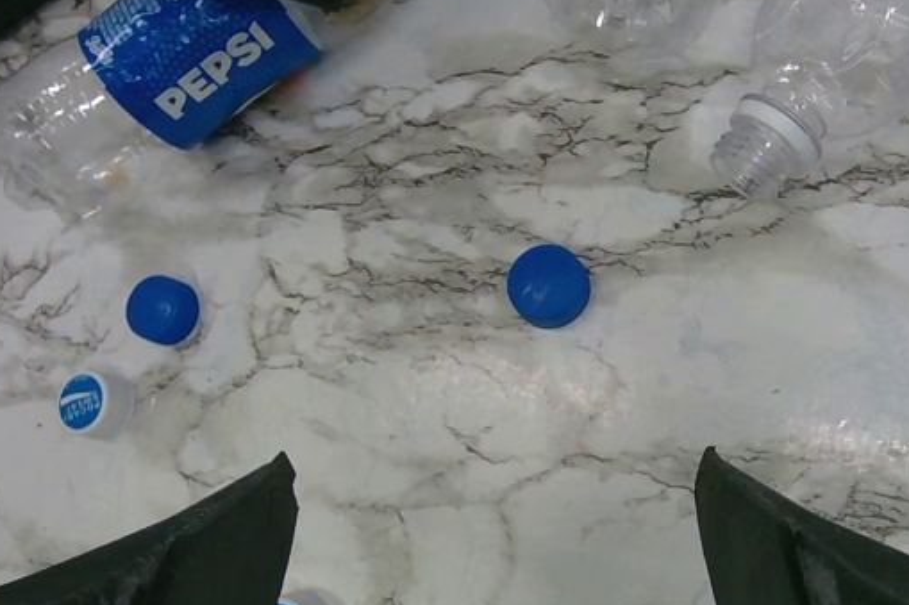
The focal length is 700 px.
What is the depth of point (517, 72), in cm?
29.0
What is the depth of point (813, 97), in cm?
21.7
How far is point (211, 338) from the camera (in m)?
0.310
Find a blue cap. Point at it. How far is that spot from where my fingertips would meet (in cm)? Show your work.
Where the fingertips would meet: pixel (493, 480), depth ≈ 14.9 cm
Blue cap: pixel (549, 284), depth ≈ 25.7 cm
Ahead = object depth - fingertip depth = 25.7 - 14.9 = 10.8 cm
Right of the fingertips ≈ 1.6 cm
Down from the fingertips ≈ -5.7 cm
Straight-line distance = sqrt(ahead^2 + right^2 + down^2) = sqrt(10.8^2 + 1.6^2 + (-5.7)^2) = 12.3 cm
